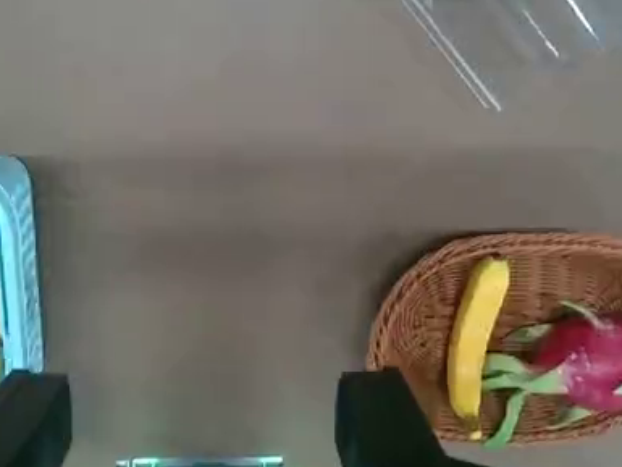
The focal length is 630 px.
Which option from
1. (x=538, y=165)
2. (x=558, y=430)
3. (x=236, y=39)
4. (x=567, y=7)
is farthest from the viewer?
(x=558, y=430)

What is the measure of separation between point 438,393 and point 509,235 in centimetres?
20.8

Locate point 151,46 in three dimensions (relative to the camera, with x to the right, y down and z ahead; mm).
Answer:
(-156, -183, 586)

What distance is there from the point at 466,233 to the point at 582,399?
20.3 centimetres

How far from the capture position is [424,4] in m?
0.615

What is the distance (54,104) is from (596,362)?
603 mm

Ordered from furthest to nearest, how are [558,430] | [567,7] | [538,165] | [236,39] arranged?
1. [558,430]
2. [538,165]
3. [567,7]
4. [236,39]

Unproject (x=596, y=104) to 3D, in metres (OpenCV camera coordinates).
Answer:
(0.300, -0.138, 0.681)

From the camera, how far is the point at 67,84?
58.5cm

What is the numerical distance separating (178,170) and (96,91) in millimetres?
114

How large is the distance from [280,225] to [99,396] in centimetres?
28.8

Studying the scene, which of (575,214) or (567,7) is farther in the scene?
(575,214)

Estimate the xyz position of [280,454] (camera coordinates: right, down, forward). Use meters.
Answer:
(-0.039, 0.265, 0.773)

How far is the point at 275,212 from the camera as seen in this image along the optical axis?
665 millimetres

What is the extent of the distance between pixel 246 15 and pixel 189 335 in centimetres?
35.1

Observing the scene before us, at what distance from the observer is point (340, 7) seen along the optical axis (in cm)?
60.3

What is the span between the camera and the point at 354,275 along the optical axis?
0.705m

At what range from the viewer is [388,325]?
2.169 ft

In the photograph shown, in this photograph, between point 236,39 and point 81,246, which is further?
point 81,246

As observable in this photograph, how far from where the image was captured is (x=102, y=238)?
64.4cm

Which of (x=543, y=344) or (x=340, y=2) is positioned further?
(x=543, y=344)

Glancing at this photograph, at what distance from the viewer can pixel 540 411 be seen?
2.416 ft

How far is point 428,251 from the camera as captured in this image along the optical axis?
709 mm
